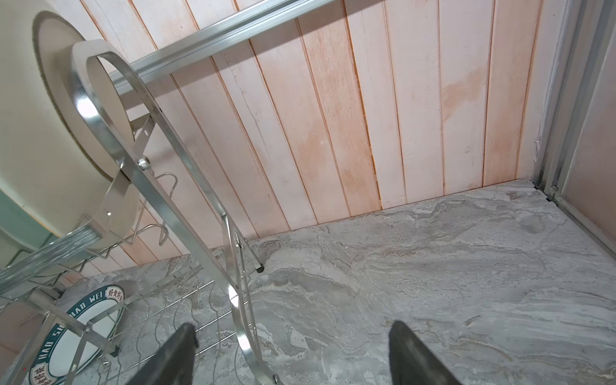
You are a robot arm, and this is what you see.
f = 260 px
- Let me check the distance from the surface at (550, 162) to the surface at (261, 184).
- My estimate is 49.2 cm.
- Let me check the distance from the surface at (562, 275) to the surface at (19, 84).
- My estimate is 57.8 cm.
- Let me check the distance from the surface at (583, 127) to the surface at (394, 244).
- My estimate is 30.2 cm.
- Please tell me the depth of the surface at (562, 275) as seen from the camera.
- It's 36.4 cm away.
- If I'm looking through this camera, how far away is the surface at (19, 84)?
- About 14.5 cm.
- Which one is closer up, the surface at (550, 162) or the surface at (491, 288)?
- Closer: the surface at (491, 288)
